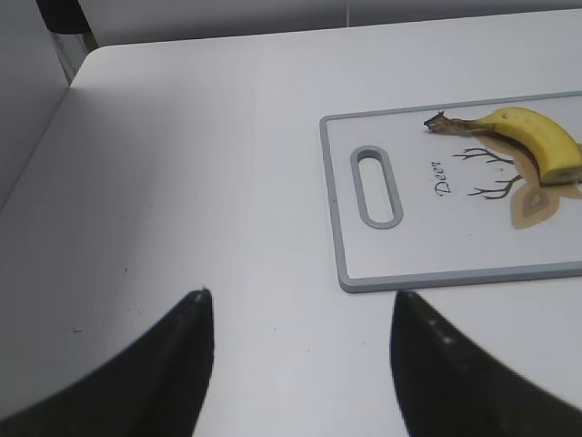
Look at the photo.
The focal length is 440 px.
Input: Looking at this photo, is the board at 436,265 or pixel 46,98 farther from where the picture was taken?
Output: Pixel 46,98 is the more distant one.
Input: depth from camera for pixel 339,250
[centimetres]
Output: 40.1 cm.
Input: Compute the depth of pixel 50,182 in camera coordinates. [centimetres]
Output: That's 49.5 cm.
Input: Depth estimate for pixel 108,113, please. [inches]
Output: 22.3 in.
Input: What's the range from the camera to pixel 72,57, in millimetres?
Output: It's 709 mm away.
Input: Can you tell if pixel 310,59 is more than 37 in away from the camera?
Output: No
